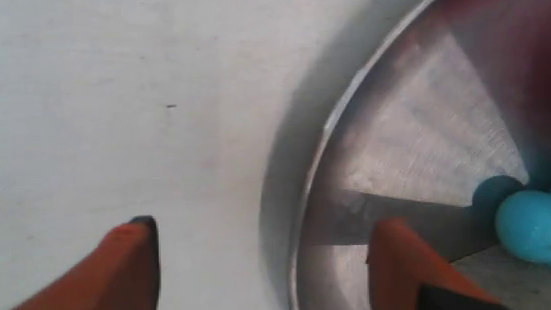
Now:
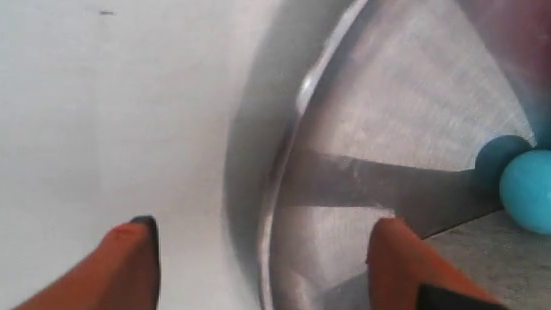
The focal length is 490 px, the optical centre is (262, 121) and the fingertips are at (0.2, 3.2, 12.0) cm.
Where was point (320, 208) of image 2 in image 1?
[339, 246]
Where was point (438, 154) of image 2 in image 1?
[441, 190]
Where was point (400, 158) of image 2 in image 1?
[408, 193]
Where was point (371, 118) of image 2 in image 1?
[383, 157]
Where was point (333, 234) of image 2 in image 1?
[352, 271]
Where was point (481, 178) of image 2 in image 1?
[479, 214]
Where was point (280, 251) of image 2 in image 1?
[308, 291]
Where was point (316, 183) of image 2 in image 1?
[335, 221]
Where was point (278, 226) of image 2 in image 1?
[304, 263]
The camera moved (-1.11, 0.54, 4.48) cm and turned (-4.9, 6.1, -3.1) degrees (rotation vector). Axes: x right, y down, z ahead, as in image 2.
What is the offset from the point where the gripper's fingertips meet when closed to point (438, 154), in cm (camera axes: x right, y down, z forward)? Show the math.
Same point in image 1: (441, 190)
Lens distortion: small
Corrected for the turn = (441, 190) rotated by (4.9, -6.1, 3.1) degrees = (380, 154)
Parallax in x = 380 - 438 = -58 px
Pixels from centre = 380 - 262 = 118 px
Depth = (focal length * move right - pixels from centre * move ahead) / parallax = (490 * (-1.11) - 118 * 4.48) / (-58) = (-543.9 - 528.64) / (-58) = -1072.54 / (-58) = 18.5 cm
Right of the camera = (x - centre x) * depth / focal length = (438 - 262) * 18.5 / 490 = 6.6 cm
Down from the camera = (y - centre y) * depth / focal length = (154 - 121) * 18.5 / 490 = 1.2 cm
From the fingertips = (right, down, depth) - fingertips = (6.6, 1.2, 18.5) - (0.2, 3.2, 12.0) = (6.4, -2.0, 6.5) cm
Would closing now pinch that exact spot? no
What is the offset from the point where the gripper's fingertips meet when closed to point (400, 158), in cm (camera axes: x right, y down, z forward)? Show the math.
Same point in image 1: (408, 193)
Lens distortion: small
Corrected for the turn = (408, 193) rotated by (4.9, -6.1, 3.1) degrees = (349, 155)
Parallax in x = 349 - 400 = -51 px
Pixels from centre = 349 - 262 = 87 px
Depth = (focal length * move right - pixels from centre * move ahead) / parallax = (490 * (-1.11) - 87 * 4.48) / (-51) = (-543.9 - 389.76) / (-51) = -933.66 / (-51) = 18.3 cm
Right of the camera = (x - centre x) * depth / focal length = (400 - 262) * 18.3 / 490 = 5.2 cm
Down from the camera = (y - centre y) * depth / focal length = (158 - 121) * 18.3 / 490 = 1.4 cm
From the fingertips = (right, down, depth) - fingertips = (5.2, 1.4, 18.3) - (0.2, 3.2, 12.0) = (5.0, -1.8, 6.3) cm
Would closing now pinch that exact spot? no
